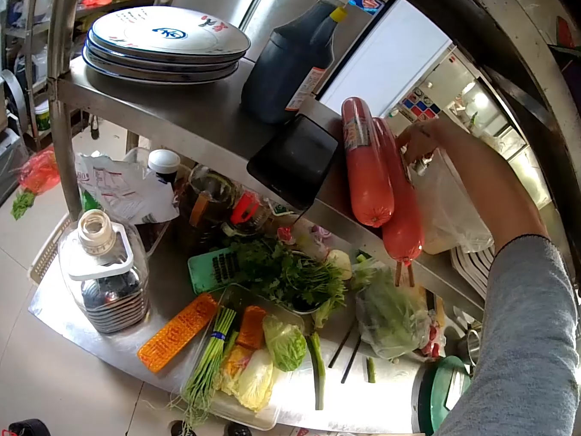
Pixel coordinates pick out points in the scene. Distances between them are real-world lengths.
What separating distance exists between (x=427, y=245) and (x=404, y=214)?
98 millimetres

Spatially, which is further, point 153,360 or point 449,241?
point 153,360

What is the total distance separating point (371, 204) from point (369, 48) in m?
1.428

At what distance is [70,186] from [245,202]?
401mm

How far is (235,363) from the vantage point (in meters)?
0.539

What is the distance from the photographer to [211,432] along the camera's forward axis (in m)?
1.097

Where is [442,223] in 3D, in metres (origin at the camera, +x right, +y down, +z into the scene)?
(0.215, 0.004, 0.331)

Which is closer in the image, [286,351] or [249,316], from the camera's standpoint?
[286,351]

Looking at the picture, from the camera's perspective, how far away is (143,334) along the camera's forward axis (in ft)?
1.608

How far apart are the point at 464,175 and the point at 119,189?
1.768 ft

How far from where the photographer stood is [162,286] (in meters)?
0.608

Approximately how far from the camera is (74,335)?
40.5 cm

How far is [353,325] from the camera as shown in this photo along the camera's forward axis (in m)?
0.774

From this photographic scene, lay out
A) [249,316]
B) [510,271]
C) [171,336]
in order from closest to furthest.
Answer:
[510,271] < [171,336] < [249,316]

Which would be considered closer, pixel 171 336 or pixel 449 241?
pixel 449 241

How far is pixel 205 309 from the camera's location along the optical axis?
0.573m

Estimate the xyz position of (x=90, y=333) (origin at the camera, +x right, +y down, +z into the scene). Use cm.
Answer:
(-45.1, 25.1, 42.6)

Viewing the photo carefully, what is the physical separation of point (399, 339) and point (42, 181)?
210.1 cm

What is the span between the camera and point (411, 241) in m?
0.305

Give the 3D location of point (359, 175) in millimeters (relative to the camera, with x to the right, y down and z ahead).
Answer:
(91, -57, 339)

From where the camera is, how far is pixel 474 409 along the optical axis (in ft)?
0.370

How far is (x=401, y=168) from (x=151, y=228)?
1.861ft

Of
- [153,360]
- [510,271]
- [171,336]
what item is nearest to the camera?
[510,271]
